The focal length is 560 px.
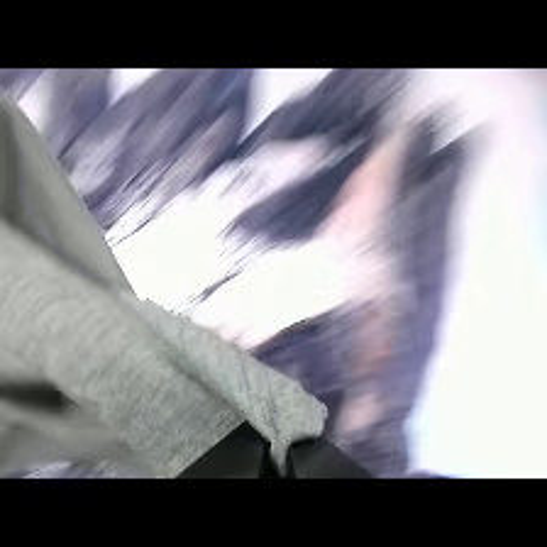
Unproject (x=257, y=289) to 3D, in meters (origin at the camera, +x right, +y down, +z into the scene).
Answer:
(0.021, -0.015, 0.569)

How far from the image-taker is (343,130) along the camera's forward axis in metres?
0.569

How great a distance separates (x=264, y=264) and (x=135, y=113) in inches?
9.29

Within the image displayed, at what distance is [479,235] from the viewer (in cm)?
51.3

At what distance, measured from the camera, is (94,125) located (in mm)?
635

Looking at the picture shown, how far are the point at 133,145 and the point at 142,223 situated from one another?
0.095 m

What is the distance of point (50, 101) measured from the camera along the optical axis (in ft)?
2.099

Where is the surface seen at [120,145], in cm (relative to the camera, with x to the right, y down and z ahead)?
(-13.0, -17.8, 62.7)

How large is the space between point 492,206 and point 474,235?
3.0 centimetres

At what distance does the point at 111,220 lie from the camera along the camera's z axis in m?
0.601

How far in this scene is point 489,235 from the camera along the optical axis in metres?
0.510

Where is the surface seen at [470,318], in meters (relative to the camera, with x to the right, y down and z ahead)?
(0.211, 0.013, 0.509)

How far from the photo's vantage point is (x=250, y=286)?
0.571 meters

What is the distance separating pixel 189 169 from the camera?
0.605 meters

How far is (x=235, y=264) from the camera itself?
578 mm

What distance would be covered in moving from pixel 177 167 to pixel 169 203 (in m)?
0.042

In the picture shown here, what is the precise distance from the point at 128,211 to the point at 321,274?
21.9 cm

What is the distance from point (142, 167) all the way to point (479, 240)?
355 mm
